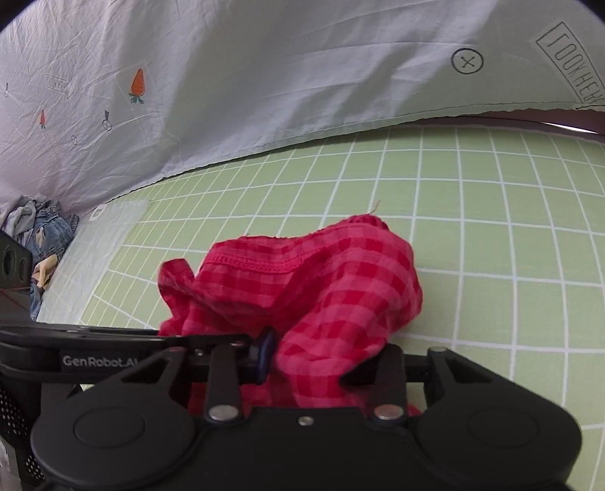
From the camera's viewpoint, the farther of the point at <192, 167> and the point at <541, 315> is the point at <192, 167>.
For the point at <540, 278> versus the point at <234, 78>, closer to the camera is the point at <540, 278>.
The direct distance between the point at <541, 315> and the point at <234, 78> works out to 14.9 inches.
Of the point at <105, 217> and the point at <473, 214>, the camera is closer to the point at <473, 214>.
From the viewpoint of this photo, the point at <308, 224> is 9.5 inches away.
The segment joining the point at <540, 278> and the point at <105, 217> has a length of 28.3 inches.
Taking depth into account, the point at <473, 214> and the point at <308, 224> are 5.4 inches apart.
